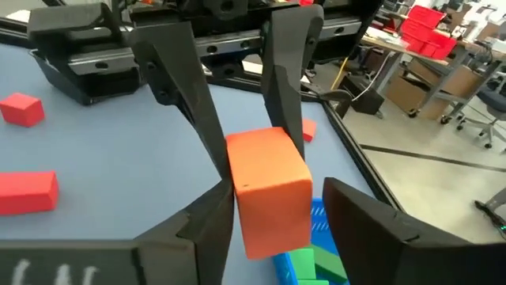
the blue tray at [322, 240] lateral position vs fingertips: Right: 75 millimeters.
closer to fingertips, the salmon-orange block at [271, 175] vs the red block at [28, 188]: The salmon-orange block.
the blue tray at [322, 240] range from camera: 324 millimeters.
the blue tray at [322, 240] up/down offset (gripper frame): Down: 173 millimeters.
